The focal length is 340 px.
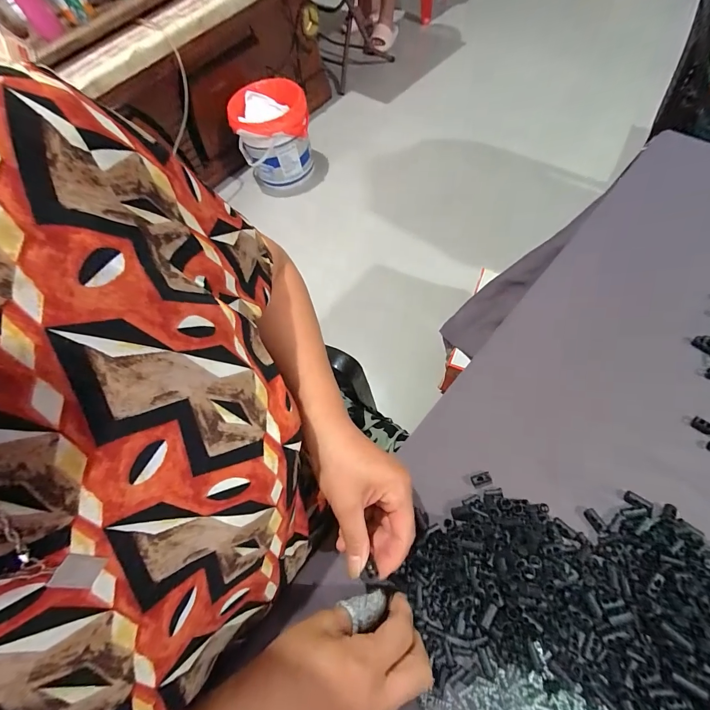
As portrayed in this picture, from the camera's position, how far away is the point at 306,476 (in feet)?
1.081

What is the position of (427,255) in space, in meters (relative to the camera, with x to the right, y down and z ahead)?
(0.233, -0.318, 1.103)

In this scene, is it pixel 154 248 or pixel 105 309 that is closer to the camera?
pixel 105 309

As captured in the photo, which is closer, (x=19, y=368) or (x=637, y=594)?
(x=19, y=368)

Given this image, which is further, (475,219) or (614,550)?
(475,219)

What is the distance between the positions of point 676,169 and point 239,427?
696 mm

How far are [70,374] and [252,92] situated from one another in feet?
4.989

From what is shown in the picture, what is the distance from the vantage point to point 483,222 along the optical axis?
1.545 meters

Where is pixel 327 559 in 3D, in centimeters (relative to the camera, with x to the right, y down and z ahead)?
(-2.6, 19.1, 32.1)

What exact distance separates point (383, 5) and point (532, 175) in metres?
1.464

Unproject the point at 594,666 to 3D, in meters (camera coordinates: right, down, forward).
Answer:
(0.183, 0.238, 0.263)

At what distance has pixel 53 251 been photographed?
0.151 m

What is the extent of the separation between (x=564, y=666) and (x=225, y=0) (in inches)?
71.71

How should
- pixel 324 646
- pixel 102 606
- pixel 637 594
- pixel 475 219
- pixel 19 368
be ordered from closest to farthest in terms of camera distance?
pixel 19 368 → pixel 102 606 → pixel 324 646 → pixel 637 594 → pixel 475 219

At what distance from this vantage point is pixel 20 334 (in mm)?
148

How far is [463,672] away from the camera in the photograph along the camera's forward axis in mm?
275

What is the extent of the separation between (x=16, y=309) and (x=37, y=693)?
0.594 feet

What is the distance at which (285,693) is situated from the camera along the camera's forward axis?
0.228 meters

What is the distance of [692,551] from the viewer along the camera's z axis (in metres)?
0.278

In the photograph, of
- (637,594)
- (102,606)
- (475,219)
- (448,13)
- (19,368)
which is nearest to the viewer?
(19,368)

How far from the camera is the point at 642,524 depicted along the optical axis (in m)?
0.293

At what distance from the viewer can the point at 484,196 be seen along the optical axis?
4.878 feet

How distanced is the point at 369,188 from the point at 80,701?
70.62 inches
